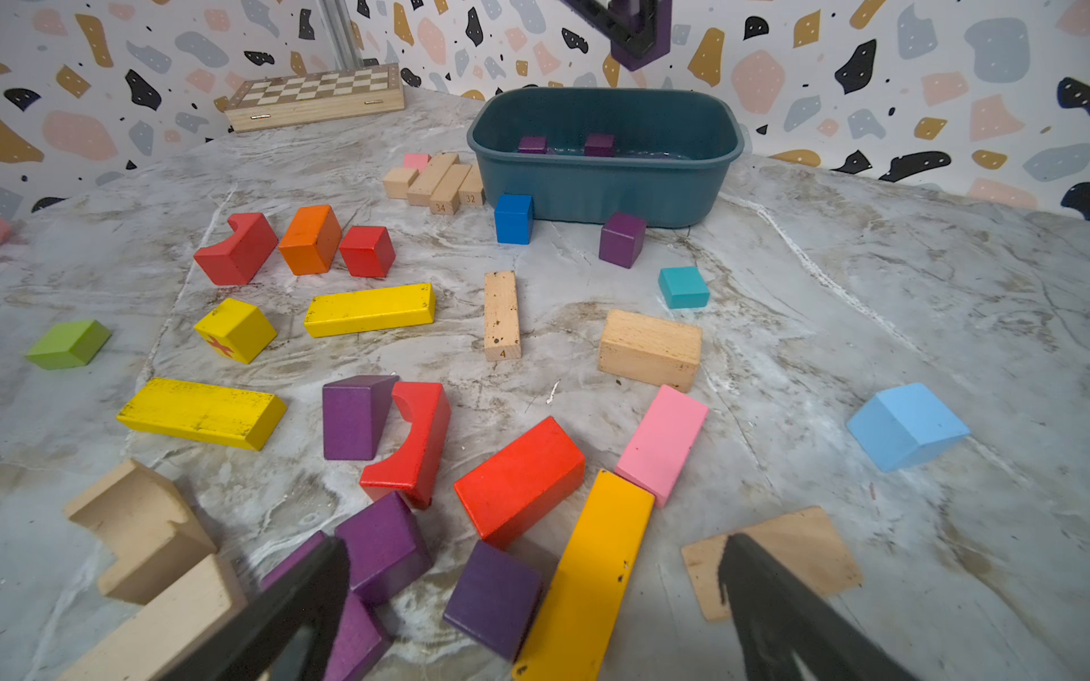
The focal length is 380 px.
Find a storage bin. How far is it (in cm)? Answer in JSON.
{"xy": [675, 129], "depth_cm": 42.0}
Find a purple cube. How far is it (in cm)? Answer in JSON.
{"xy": [497, 592], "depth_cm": 15.4}
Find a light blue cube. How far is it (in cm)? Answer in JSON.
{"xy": [902, 427], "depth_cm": 19.1}
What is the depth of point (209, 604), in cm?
16.7
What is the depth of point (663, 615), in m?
0.168
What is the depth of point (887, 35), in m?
0.375
